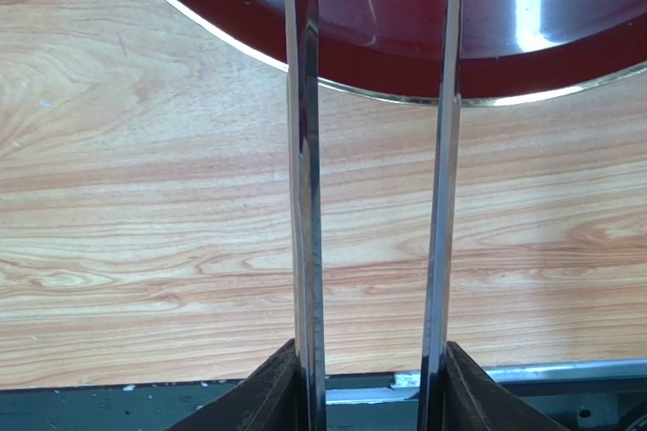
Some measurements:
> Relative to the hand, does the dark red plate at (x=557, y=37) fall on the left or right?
right
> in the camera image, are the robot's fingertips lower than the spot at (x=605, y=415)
no
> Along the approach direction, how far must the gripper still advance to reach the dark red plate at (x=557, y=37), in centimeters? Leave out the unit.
11.4
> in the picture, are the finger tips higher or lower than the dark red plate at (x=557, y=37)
lower
